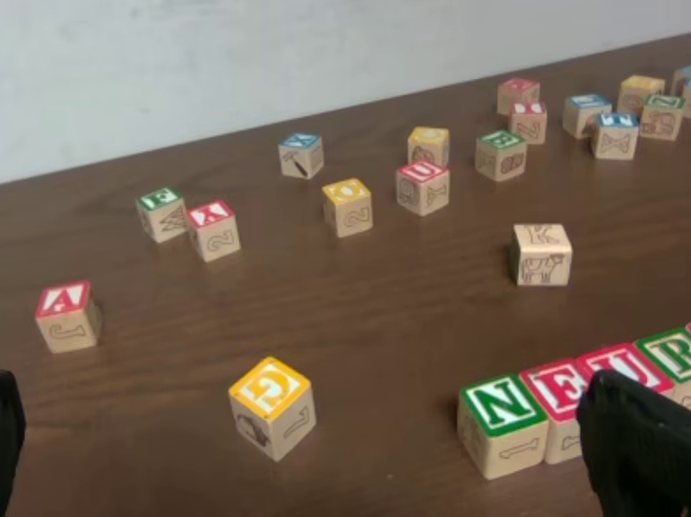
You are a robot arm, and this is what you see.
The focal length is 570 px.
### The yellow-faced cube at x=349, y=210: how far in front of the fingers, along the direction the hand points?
30.7 cm.

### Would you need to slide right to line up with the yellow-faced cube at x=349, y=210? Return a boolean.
True

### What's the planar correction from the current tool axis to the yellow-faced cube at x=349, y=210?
Right by 3.9 cm and down by 12.0 cm.

